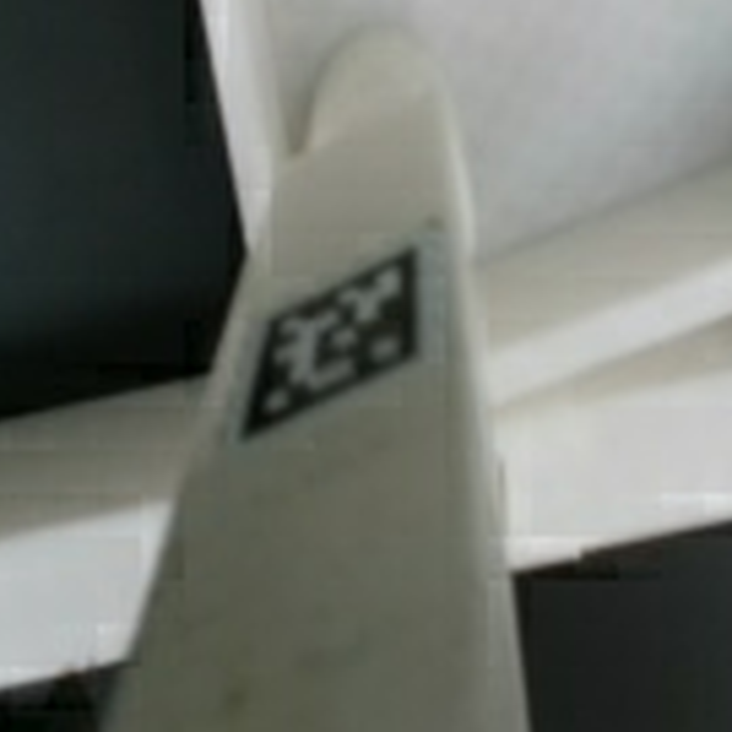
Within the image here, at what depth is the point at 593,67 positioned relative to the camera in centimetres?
18.0

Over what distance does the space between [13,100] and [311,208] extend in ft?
0.329

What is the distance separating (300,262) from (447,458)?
0.031 m

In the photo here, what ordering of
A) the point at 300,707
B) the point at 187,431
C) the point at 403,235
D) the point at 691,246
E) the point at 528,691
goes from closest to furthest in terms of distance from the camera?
the point at 300,707
the point at 403,235
the point at 691,246
the point at 187,431
the point at 528,691

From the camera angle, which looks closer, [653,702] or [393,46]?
[393,46]

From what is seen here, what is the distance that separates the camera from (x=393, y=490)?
0.077 metres

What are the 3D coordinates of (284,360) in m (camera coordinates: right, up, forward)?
(-0.008, 0.000, 0.086)

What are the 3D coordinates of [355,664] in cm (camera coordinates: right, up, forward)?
(-0.1, -1.3, 6.5)

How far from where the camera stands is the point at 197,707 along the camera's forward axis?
0.068 meters

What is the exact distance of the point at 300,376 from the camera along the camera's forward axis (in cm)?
8.2

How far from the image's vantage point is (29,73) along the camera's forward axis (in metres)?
0.183

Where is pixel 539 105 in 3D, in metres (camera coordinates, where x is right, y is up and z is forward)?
(0.037, 0.032, 0.182)

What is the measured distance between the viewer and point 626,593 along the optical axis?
8.54 inches

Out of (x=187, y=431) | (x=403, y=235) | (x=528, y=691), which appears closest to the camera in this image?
(x=403, y=235)

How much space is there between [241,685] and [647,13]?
5.56 inches

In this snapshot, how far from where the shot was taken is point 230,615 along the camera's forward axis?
0.073m

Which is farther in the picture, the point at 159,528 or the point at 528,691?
the point at 528,691

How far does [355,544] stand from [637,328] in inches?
4.31

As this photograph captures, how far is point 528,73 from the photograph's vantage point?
18.0 centimetres

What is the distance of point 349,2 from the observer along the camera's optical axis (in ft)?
0.579

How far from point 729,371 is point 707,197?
0.022m

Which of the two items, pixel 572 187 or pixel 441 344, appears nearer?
pixel 441 344

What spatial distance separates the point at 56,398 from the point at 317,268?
12.3 centimetres
